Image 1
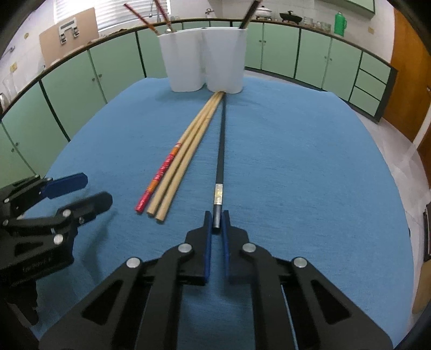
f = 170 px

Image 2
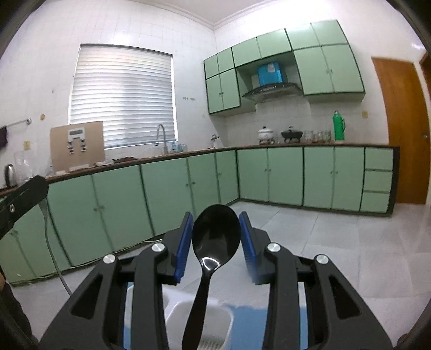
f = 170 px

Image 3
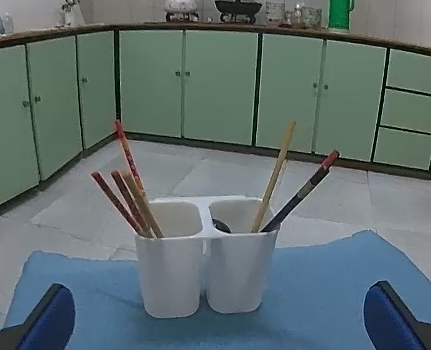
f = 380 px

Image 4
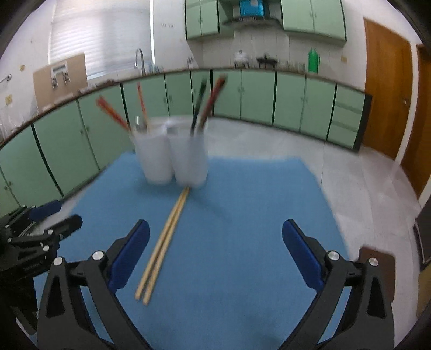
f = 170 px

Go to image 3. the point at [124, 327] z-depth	40cm.
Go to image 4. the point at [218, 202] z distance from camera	30cm.
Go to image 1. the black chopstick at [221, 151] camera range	17cm.
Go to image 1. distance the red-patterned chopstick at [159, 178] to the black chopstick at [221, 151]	7cm.
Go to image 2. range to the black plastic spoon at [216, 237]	11cm.
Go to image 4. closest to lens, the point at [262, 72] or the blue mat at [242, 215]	The blue mat at [242, 215].
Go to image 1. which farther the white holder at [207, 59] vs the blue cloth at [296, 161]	The white holder.
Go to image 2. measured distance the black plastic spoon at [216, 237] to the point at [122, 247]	146cm.
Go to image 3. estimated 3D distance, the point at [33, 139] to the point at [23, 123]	11cm.
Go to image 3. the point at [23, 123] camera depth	161cm.
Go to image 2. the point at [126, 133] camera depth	168cm.
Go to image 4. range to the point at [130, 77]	117cm.
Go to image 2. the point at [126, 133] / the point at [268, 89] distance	181cm.
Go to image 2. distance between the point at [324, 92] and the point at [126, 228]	241cm.
